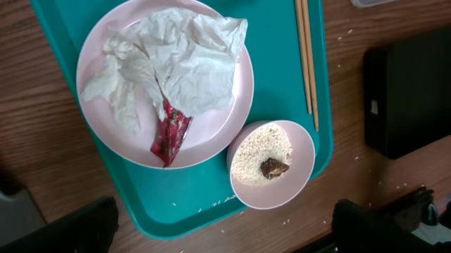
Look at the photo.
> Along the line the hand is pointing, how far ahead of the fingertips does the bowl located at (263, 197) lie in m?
0.170 m
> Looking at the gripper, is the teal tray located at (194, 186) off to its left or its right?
Left
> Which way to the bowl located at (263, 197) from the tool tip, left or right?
Right
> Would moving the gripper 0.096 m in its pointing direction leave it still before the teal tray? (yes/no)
Yes
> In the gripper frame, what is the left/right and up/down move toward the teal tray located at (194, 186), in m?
0.042 m to the left, then 0.136 m down
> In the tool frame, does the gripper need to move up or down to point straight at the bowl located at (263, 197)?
Down
